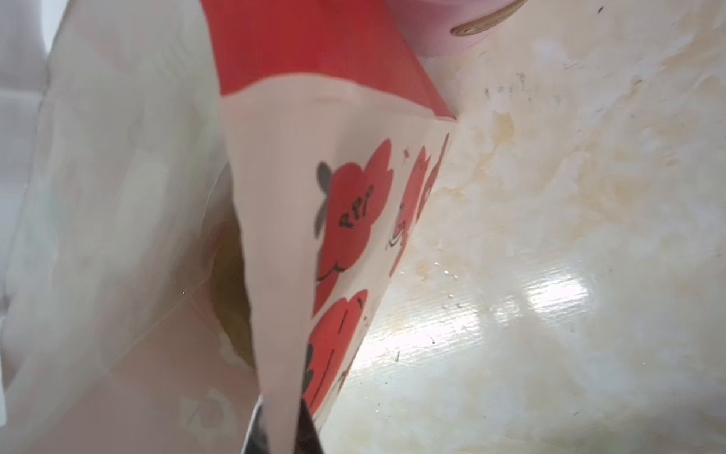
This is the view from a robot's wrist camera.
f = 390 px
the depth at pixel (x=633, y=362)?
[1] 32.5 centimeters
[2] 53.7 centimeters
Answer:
[1] 32.5 centimeters
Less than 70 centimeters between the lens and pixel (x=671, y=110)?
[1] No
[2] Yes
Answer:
[2] Yes
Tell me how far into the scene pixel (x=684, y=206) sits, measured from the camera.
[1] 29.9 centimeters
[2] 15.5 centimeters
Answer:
[1] 29.9 centimeters
